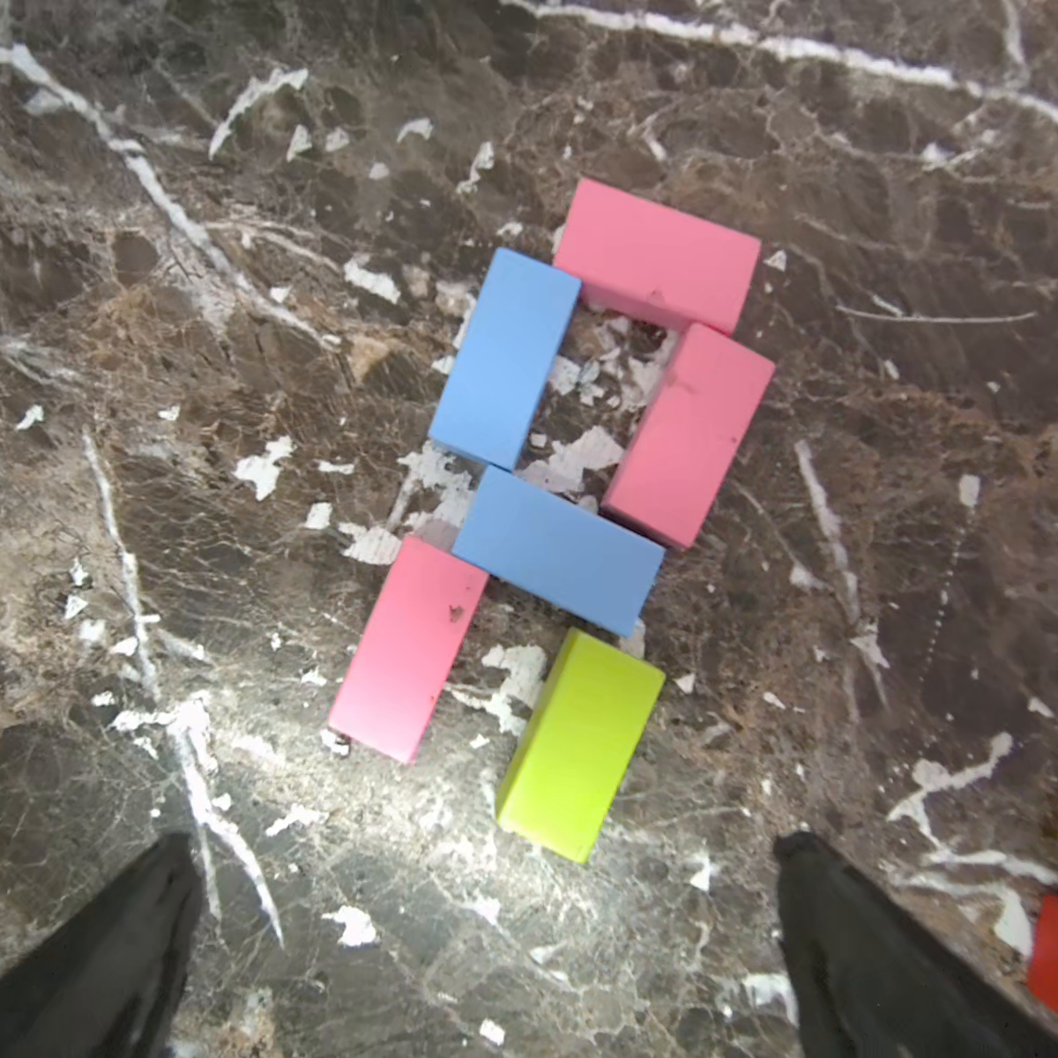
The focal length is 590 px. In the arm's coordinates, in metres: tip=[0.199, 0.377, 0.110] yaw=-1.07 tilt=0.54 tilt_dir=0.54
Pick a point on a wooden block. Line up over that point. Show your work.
Wooden block: pixel (593, 707)
Spot straight below the gripper: (496, 720)
Error right in the image ~ 0.030 m
Error up in the image ~ 0.007 m
Image right, in the arm's axes = (cos(yaw), sin(yaw)) = (cos(-1.07), sin(-1.07)) = (0.480, -0.877)
Image up, in the arm's axes = (-sin(yaw), cos(yaw)) = (0.877, 0.480)
Move = error right * image right + error up * image up = 0.030 * (0.480, -0.877) + 0.007 * (0.877, 0.480) = (0.021, -0.023) m
Target = tip + move = (0.199, 0.377) + (0.021, -0.023) = (0.220, 0.354) m
Distance to move = sqrt(0.021**2 + (-0.023)**2) = 0.031 m
Lined up before the move (within 0.02 m)? 0.031 >= 0.02, so no
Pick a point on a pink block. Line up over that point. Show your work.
Pink block: pixel (429, 597)
Spot straight below the gripper: (496, 720)
Error right in the image ~ -0.021 m
Error up in the image ~ 0.037 m
Image right, in the arm's axes = (cos(yaw), sin(yaw)) = (cos(-1.07), sin(-1.07)) = (0.480, -0.877)
Image up, in the arm's axes = (-sin(yaw), cos(yaw)) = (0.877, 0.480)
Move = error right * image right + error up * image up = -0.021 * (0.480, -0.877) + 0.037 * (0.877, 0.480) = (0.022, 0.036) m
Target = tip + move = (0.199, 0.377) + (0.022, 0.036) = (0.221, 0.413) m
Distance to move = sqrt(0.022**2 + 0.036**2) = 0.042 m
Lined up before the move (within 0.02 m)? 0.042 >= 0.02, so no
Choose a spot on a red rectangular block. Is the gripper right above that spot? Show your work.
Red rectangular block: pixel (664, 266)
Spot straight below the gripper: (496, 720)
Error right in the image ~ 0.052 m
Error up in the image ~ 0.134 m
Image right, in the arm's axes = (cos(yaw), sin(yaw)) = (cos(-1.07), sin(-1.07)) = (0.480, -0.877)
Image up, in the arm's axes = (-sin(yaw), cos(yaw)) = (0.877, 0.480)
Move = error right * image right + error up * image up = 0.052 * (0.480, -0.877) + 0.134 * (0.877, 0.480) = (0.142, 0.019) m
Target = tip + move = (0.199, 0.377) + (0.142, 0.019) = (0.341, 0.396) m
Distance to move = sqrt(0.142**2 + 0.019**2) = 0.143 m
Lined up (within 0.02 m)? 0.143 >= 0.02, so no
